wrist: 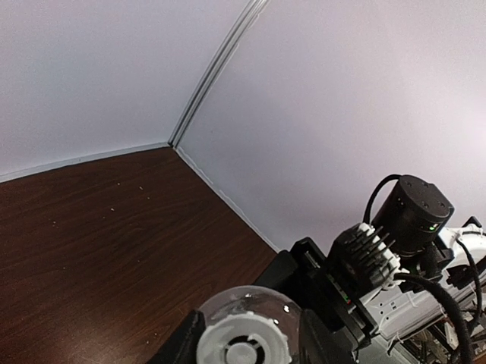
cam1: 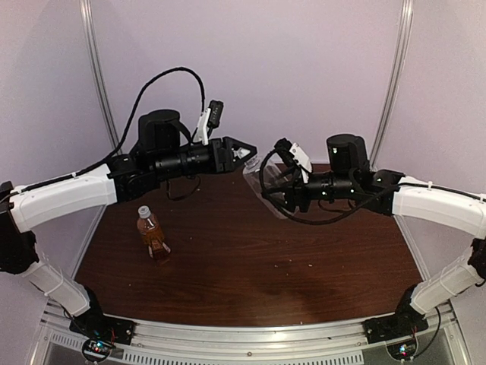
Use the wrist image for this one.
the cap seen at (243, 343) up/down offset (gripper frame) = 0.3 centimetres down.
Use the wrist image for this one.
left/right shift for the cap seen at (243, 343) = 0.3 centimetres to the left.
